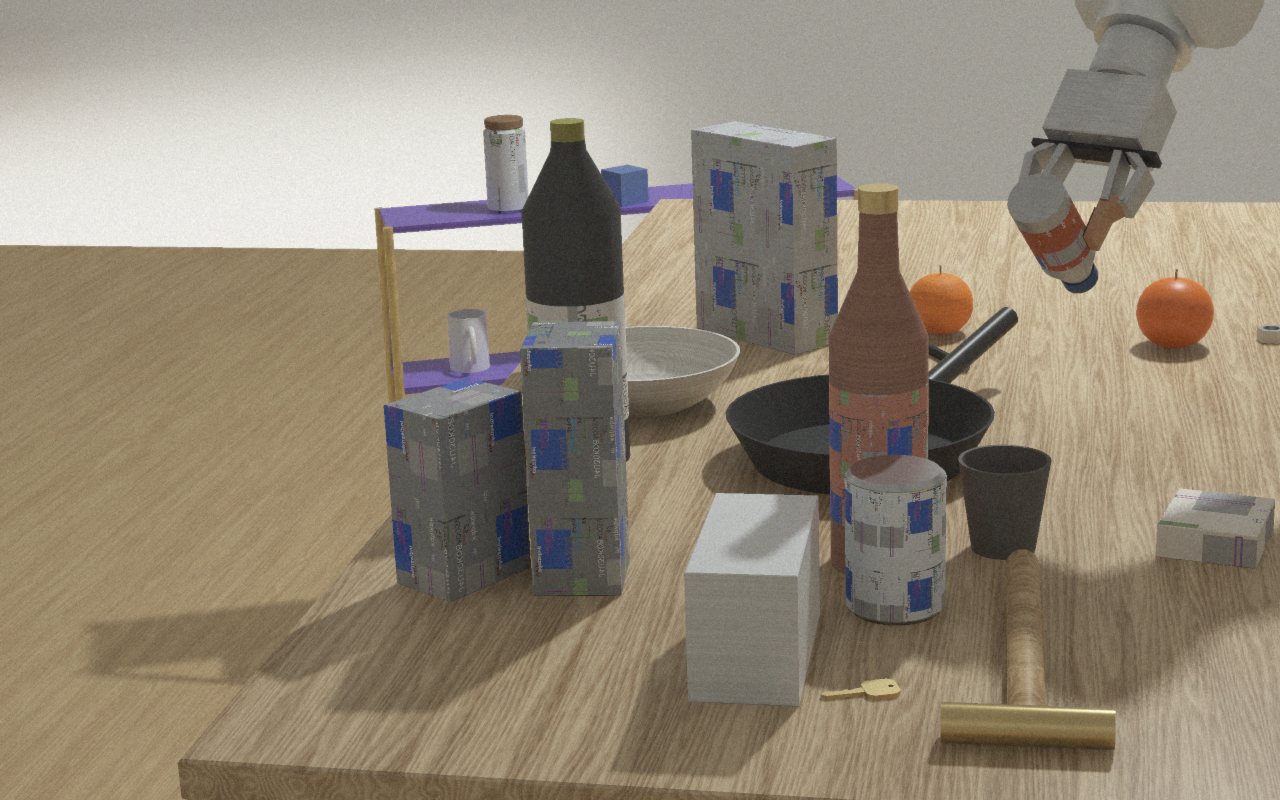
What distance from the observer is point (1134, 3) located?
1.728 meters

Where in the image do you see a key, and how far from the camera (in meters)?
(869, 690), 1.441 meters

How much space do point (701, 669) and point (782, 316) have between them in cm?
85.1

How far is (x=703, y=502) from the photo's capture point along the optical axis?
5.953ft

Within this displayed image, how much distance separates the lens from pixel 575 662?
1510 mm

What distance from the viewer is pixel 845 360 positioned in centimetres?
159.5

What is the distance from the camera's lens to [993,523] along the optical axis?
5.428 feet

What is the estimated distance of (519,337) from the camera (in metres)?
5.678

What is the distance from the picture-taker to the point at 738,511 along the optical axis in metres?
1.520

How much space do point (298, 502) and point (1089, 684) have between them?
3226 millimetres

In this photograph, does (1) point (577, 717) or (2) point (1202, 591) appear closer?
(1) point (577, 717)

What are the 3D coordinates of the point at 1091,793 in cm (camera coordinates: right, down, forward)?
(27.8, 24.2, 129.9)

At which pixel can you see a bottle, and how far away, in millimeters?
(875, 359), 1583 millimeters

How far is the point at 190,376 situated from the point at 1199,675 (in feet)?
14.036

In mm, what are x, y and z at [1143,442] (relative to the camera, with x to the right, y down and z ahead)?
(458, 39, 1923)

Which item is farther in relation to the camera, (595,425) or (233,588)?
(233,588)

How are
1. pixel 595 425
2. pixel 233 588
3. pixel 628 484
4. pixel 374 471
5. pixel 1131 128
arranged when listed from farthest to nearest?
1. pixel 374 471
2. pixel 233 588
3. pixel 628 484
4. pixel 1131 128
5. pixel 595 425

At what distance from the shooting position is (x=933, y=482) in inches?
60.11

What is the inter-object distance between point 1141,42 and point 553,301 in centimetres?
54.2
